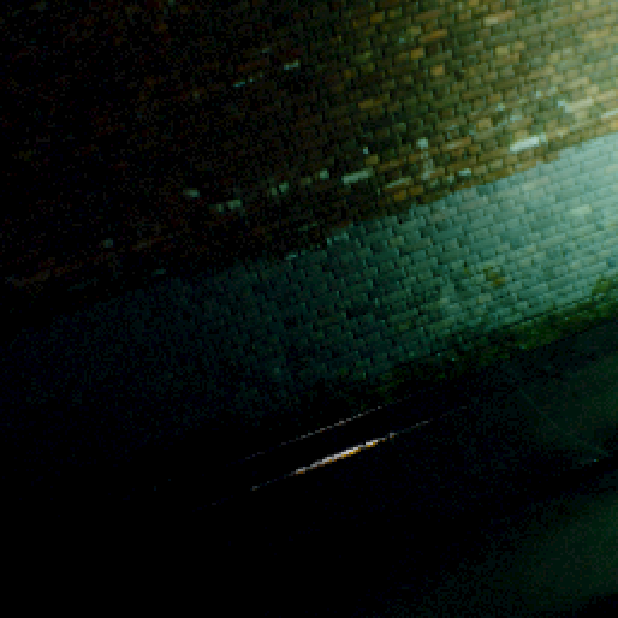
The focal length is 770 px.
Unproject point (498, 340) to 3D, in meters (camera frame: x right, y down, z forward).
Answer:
(1.74, 0.28, 6.96)

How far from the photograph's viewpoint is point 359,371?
6.75 metres

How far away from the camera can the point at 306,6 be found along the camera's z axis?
6070 mm

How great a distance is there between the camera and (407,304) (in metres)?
6.81

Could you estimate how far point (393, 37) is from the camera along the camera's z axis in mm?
6429

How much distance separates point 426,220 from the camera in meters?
6.80

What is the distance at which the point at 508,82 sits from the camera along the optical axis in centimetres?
682

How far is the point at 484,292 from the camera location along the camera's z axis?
6924 mm

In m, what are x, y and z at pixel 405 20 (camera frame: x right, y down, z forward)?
(0.81, -2.40, 6.39)

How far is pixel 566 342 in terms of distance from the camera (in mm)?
6958

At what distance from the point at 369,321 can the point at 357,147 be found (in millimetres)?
1503

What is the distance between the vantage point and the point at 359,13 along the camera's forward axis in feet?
20.5

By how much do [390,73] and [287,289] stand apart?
6.70ft

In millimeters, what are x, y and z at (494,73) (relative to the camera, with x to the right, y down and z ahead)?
(1645, -2088, 6772)
